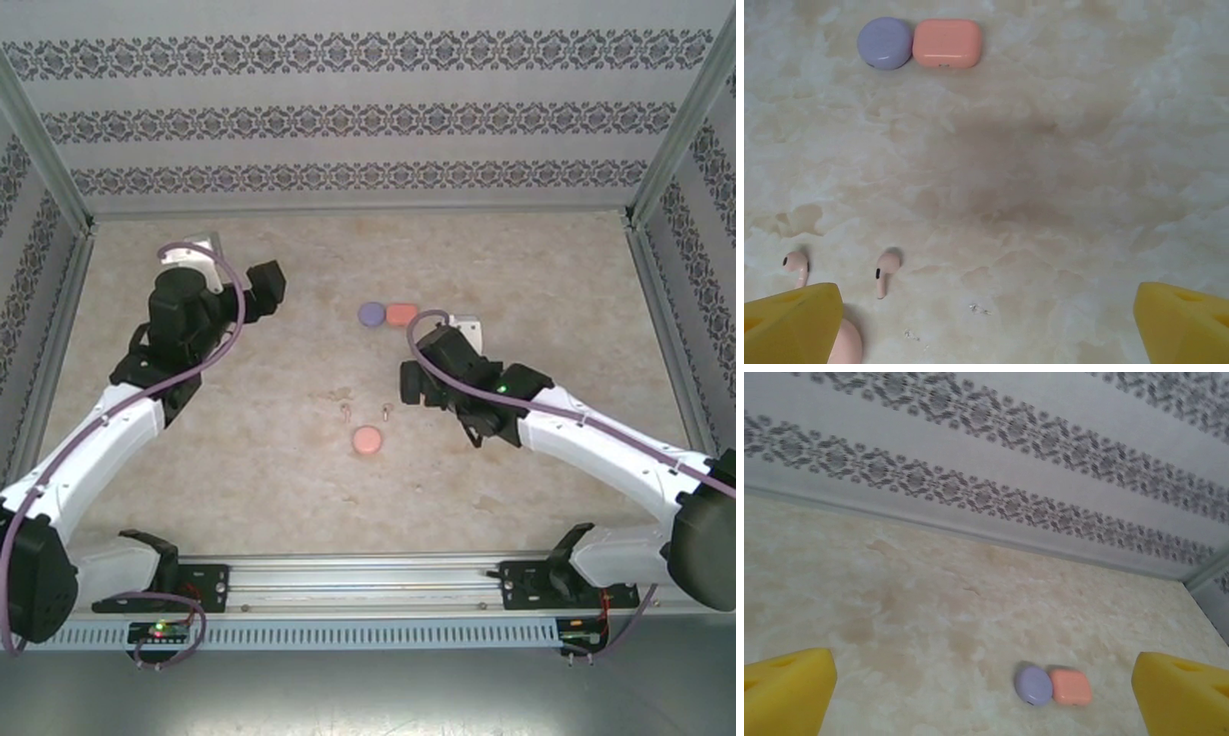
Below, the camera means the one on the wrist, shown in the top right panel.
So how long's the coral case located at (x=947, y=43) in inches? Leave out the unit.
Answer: 2.4
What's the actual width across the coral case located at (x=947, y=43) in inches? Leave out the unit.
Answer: 1.7
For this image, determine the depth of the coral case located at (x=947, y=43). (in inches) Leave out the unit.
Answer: 9.9
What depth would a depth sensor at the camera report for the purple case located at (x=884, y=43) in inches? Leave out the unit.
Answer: 10.1
